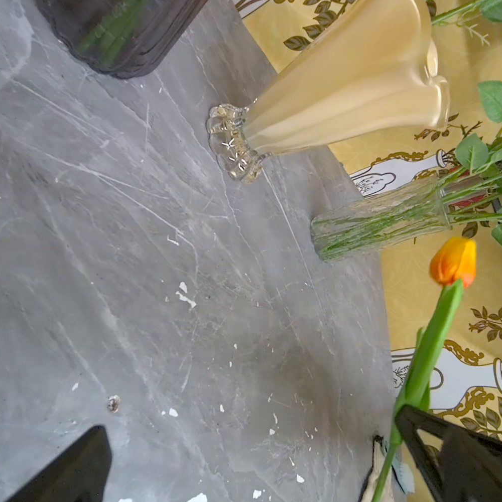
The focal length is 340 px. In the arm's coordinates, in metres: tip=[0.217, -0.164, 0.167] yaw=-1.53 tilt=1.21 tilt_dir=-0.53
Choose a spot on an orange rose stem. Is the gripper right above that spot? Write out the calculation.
Orange rose stem: pixel (415, 393)
Spot straight below the gripper: (21, 437)
Gap right in the image ≈ 0.194 m
Gap up in the image ≈ 0.024 m
Image right, in the arm's axes = (cos(yaw), sin(yaw)) = (cos(-1.53), sin(-1.53)) = (0.041, -0.999)
Image up, in the arm's axes = (-sin(yaw), cos(yaw)) = (0.999, 0.041)
Move = gap right * image right + gap up * image up = 0.194 * (0.041, -0.999) + 0.024 * (0.999, 0.041) = (0.032, -0.193) m
Goal = tip + move = (0.217, -0.164) + (0.032, -0.193) = (0.249, -0.357) m
Length of the move = sqrt(0.032^2 + (-0.193)^2) = 0.196 m
Lined up (within 0.02 m)? 0.196 >= 0.02, so no
